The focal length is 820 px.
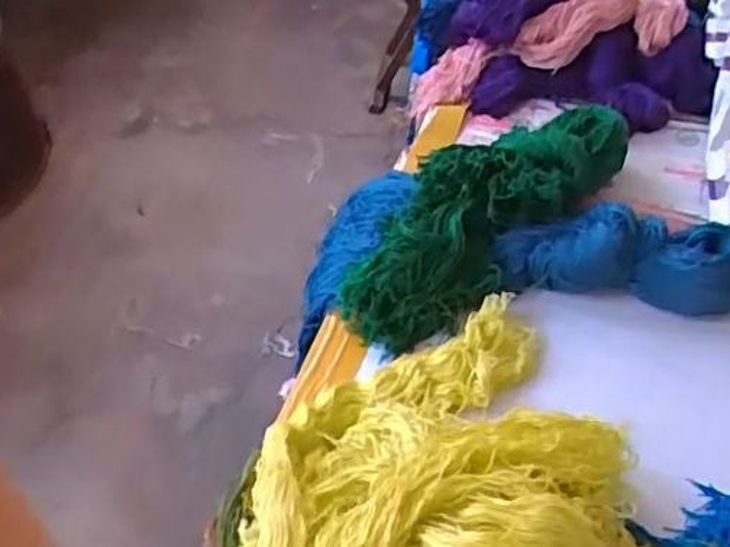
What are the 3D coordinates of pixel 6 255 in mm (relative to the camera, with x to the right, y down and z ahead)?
(-744, -38, 1742)

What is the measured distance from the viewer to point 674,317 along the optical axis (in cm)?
71.9

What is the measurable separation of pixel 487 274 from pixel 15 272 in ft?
4.24

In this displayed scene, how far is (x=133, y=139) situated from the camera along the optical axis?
1982 millimetres

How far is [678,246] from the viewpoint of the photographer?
0.71 m

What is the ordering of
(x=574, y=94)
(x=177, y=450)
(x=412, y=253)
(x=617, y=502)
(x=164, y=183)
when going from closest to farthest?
(x=617, y=502), (x=412, y=253), (x=574, y=94), (x=177, y=450), (x=164, y=183)

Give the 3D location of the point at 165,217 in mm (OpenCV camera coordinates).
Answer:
(-429, -121, 1795)

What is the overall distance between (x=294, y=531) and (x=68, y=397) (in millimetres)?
1168

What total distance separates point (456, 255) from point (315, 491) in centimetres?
25.5

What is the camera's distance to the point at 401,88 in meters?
2.17

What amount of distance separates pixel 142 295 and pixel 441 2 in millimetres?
895

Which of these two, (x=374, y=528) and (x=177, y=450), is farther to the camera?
(x=177, y=450)

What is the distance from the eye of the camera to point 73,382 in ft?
5.09

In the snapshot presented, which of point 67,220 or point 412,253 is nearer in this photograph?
point 412,253

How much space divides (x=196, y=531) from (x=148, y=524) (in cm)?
8.0

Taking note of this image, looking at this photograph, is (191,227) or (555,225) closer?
(555,225)

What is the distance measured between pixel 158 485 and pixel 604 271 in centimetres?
86.9

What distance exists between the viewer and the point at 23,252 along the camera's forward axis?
5.738 feet

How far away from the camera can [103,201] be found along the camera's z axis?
1.84m

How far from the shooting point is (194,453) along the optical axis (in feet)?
4.44

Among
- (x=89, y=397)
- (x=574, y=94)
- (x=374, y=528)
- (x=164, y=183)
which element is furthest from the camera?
(x=164, y=183)

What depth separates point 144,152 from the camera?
198.4 centimetres

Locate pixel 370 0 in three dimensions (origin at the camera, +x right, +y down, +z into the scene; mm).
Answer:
(16, -803, 2417)
